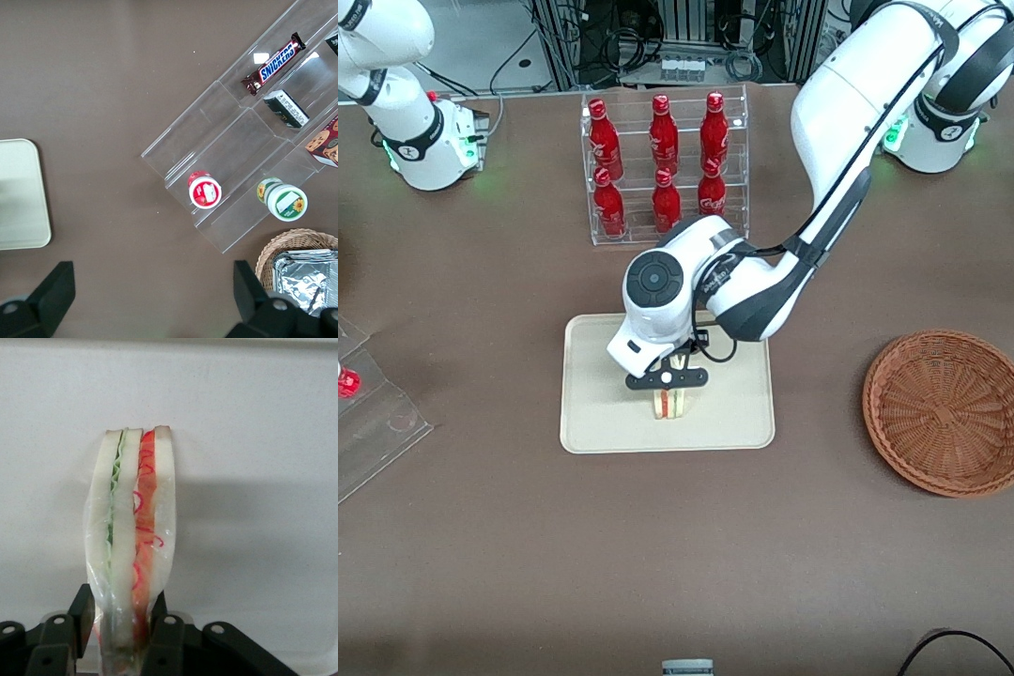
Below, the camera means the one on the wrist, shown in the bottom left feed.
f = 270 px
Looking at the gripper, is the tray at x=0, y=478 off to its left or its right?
Left.
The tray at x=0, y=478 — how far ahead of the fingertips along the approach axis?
About 2.1 in.
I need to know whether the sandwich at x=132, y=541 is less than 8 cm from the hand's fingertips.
Yes.
